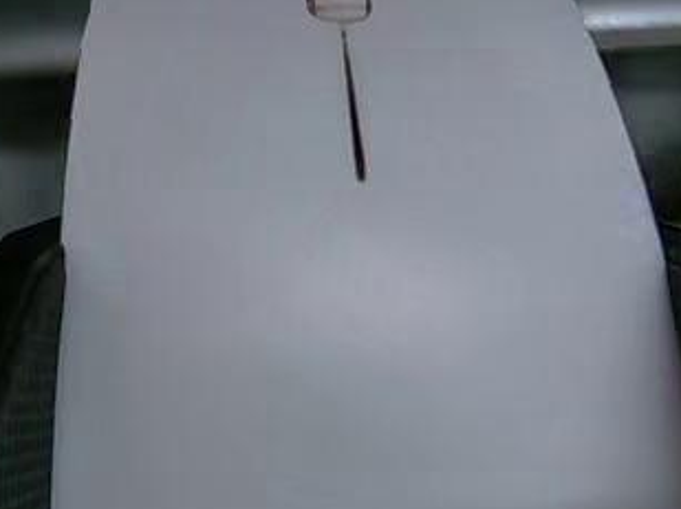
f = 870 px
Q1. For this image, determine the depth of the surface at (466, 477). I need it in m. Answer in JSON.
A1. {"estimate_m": 0.073}

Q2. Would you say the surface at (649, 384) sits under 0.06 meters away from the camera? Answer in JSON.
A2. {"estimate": false}

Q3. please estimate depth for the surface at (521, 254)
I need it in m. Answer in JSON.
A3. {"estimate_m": 0.081}

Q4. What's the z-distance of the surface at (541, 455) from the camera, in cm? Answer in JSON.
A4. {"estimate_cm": 7.4}

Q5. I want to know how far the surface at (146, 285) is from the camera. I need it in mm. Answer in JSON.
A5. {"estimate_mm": 77}

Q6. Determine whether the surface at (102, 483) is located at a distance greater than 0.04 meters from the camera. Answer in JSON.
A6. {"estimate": true}

